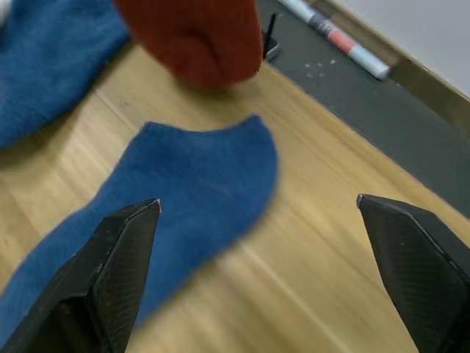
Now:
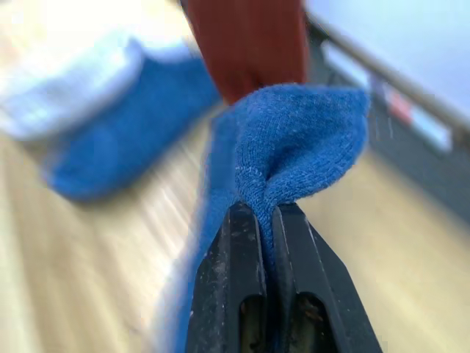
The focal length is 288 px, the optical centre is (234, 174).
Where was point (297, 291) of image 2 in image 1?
on the gripper
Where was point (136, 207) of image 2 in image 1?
[60, 169]
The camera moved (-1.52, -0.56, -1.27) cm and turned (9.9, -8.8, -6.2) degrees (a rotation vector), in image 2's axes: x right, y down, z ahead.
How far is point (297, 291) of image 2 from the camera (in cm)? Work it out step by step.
Same point in image 1: it moves with the camera, so can't triangulate
Depth by eye ~ 5.9 cm
